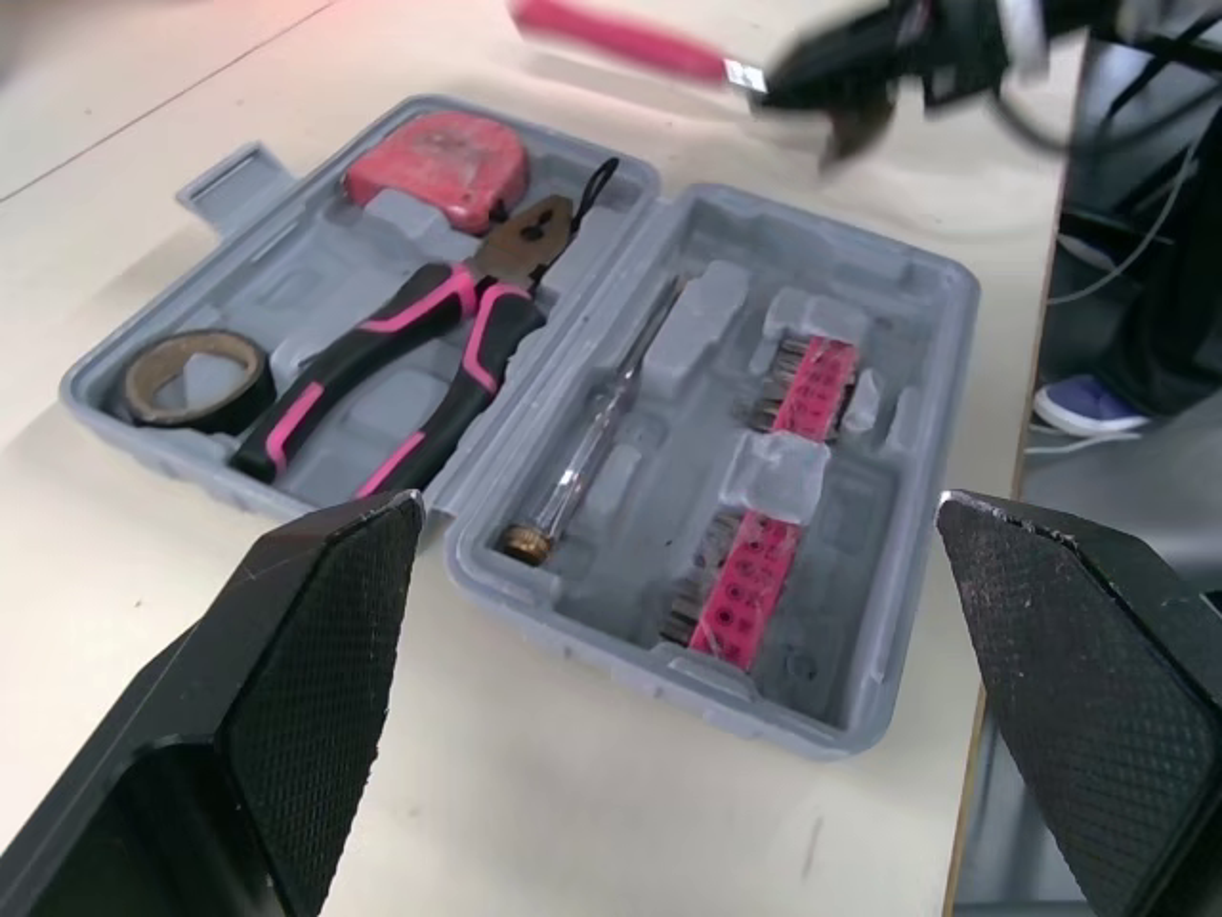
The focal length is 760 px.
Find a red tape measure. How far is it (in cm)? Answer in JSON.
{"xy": [438, 163], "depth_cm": 29.5}
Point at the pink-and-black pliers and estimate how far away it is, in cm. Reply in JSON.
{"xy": [369, 348], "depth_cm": 24.3}
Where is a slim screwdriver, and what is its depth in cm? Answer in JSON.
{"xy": [590, 438], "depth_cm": 23.4}
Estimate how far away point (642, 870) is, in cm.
17.3
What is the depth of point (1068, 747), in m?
0.074
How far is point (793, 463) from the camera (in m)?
0.228
